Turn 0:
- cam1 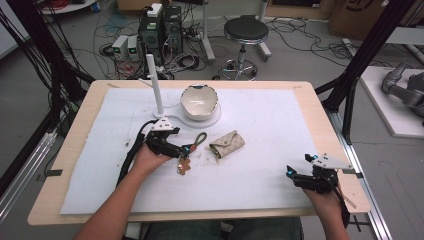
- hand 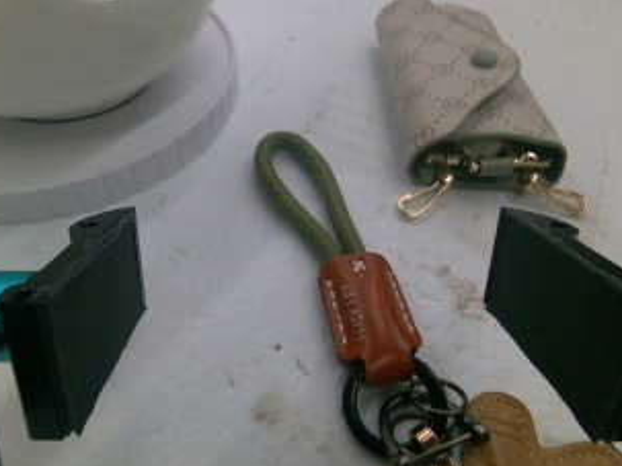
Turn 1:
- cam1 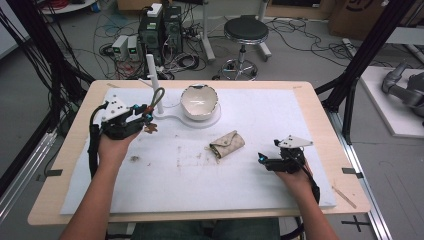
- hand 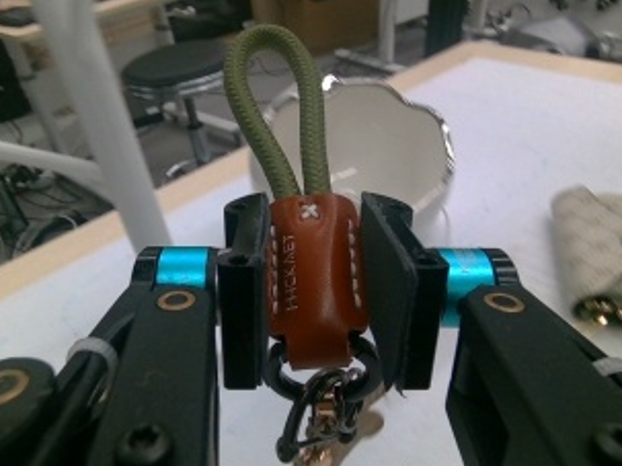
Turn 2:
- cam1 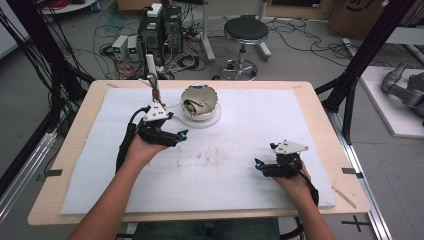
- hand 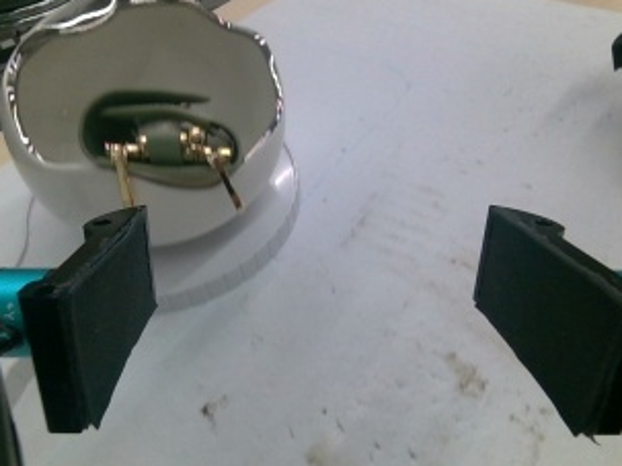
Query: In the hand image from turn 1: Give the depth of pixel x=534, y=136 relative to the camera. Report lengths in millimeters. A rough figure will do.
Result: Approx. 459 mm
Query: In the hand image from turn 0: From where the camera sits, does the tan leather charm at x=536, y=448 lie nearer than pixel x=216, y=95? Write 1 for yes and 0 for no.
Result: 1
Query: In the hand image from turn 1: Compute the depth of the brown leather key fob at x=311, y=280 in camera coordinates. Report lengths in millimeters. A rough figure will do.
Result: Approx. 91 mm
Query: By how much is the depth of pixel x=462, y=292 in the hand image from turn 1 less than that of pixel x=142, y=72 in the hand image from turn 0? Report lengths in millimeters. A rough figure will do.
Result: 63 mm
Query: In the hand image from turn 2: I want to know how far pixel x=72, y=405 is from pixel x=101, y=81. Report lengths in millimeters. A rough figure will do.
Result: Approx. 230 mm
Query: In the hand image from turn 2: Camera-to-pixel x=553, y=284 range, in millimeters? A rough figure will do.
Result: Approx. 85 mm
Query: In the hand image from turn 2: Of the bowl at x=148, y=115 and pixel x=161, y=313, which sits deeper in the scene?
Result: Pixel x=161, y=313
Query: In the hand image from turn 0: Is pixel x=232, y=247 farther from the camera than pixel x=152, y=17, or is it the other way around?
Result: Pixel x=232, y=247
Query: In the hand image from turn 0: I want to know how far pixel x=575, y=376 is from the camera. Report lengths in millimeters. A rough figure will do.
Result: Approx. 82 mm
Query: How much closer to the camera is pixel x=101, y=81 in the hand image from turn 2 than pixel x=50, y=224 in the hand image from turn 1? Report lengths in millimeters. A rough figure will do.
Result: 1187 mm
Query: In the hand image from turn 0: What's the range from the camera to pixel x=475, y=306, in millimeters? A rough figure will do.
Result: Approx. 151 mm
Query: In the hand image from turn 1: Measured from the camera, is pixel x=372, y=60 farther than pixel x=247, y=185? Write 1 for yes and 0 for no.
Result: 1
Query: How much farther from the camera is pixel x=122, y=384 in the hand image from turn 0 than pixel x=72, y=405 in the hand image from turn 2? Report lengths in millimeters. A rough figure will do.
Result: 50 mm
